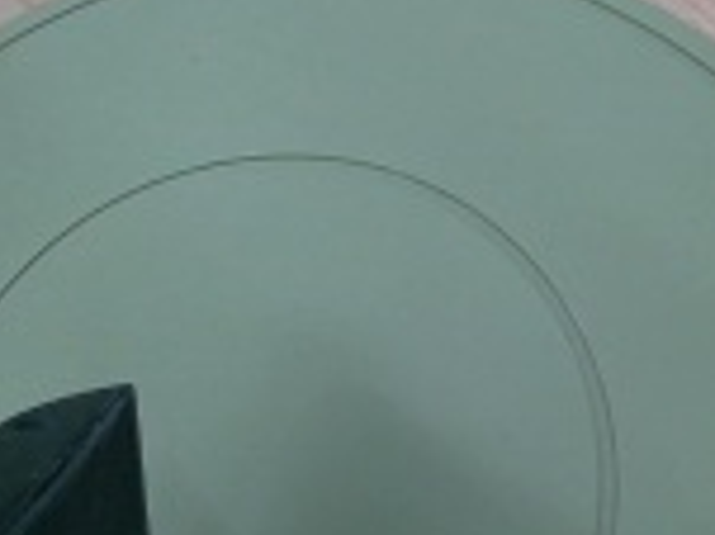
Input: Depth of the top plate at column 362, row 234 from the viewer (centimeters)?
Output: 11.3 cm
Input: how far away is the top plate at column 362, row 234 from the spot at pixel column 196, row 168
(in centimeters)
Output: 2.3 cm
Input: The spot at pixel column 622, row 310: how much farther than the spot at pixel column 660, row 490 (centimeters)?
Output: 2.2 cm
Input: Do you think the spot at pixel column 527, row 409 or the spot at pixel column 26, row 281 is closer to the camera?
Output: The spot at pixel column 527, row 409
